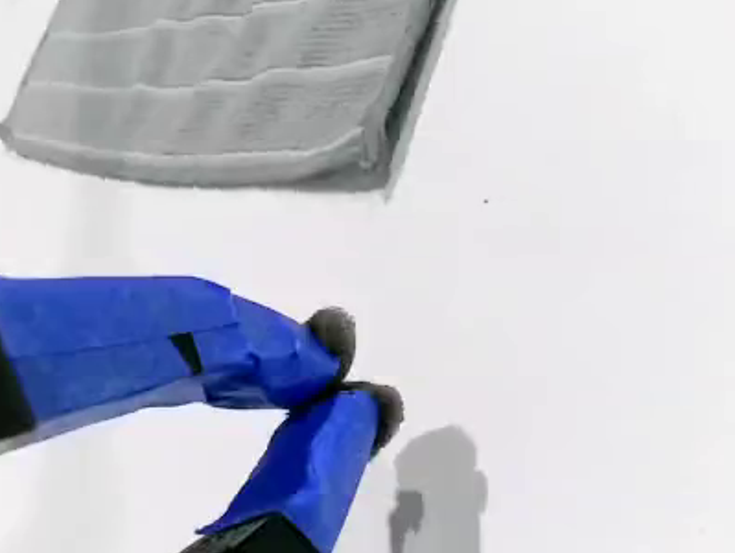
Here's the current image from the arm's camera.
(1) quick check: the towel at (247,24) or pixel (93,41) closer to cam?
Solution: The towel at (247,24)
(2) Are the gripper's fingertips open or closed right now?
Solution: Closed
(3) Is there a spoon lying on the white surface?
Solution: No, there isn't
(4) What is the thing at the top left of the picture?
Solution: A folded grey cloth
(5) Is pixel (501,426) less than 40 centimetres away from where the picture was taken? Write 1 for yes and 0 for no.
Solution: 1
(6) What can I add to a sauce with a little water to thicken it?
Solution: Cornstarch
